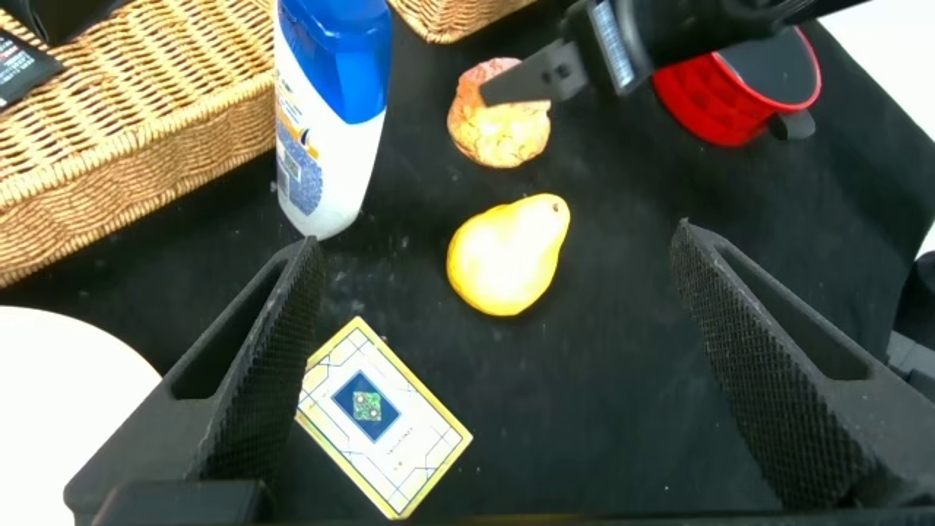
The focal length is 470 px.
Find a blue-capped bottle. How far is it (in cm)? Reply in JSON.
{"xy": [332, 31], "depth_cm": 15.5}
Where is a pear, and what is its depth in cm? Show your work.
Position in the image: (504, 247)
Opposite edges: (486, 313), (519, 201)
Apparent size = √((519 − 486)² + (313 − 201)²) = 117 px
Real size ≈ 7.3 cm
Distance from the camera = focal length × real size ÷ apparent size = 470 × 7.3 ÷ 117 = 29.3 cm
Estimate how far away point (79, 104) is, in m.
0.271
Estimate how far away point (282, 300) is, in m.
0.091
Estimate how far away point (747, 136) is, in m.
0.449
